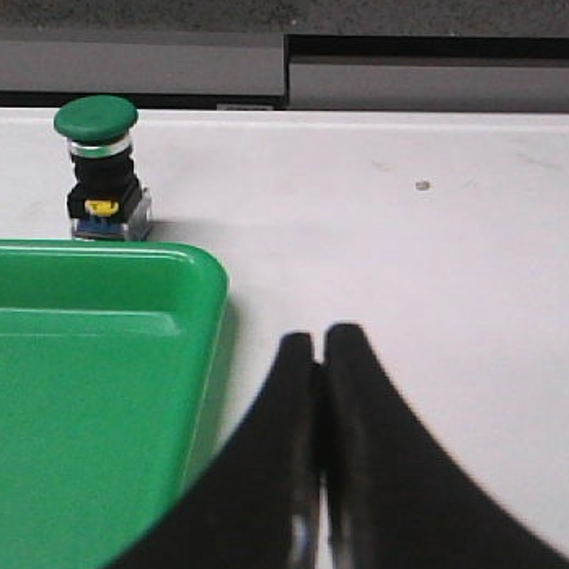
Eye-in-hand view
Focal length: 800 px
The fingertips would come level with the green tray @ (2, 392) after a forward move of 17.8 cm.
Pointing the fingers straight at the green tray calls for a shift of 13.1 cm to the left and 12.9 cm down.
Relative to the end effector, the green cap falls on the left.
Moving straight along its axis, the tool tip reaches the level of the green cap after 25.7 cm.
